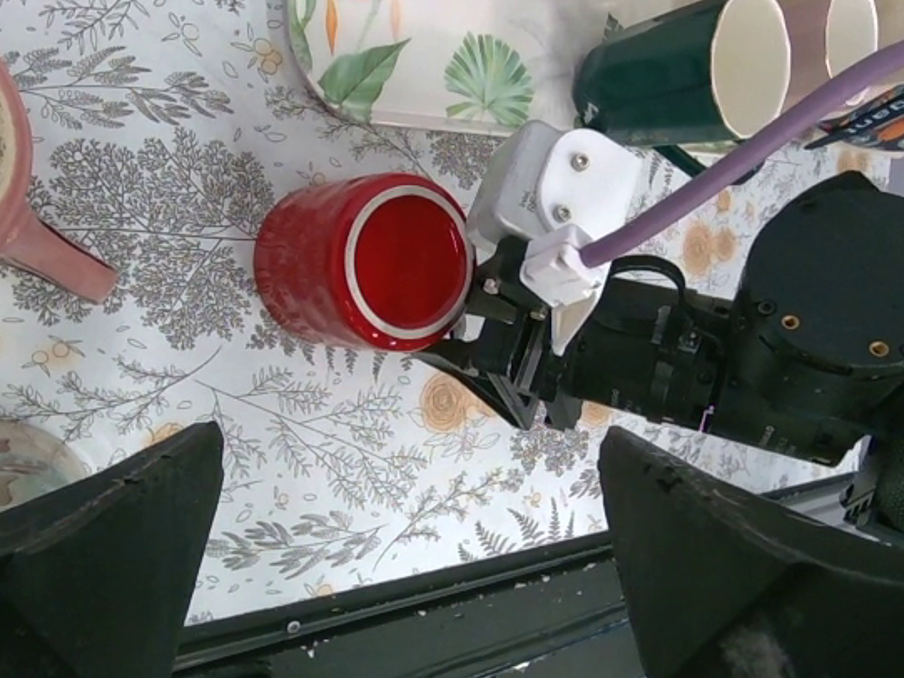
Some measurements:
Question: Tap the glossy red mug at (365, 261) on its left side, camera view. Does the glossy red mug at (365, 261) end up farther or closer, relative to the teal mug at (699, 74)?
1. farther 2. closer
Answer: 2. closer

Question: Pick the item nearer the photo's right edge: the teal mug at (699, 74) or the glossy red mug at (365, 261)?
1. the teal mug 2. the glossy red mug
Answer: 1. the teal mug

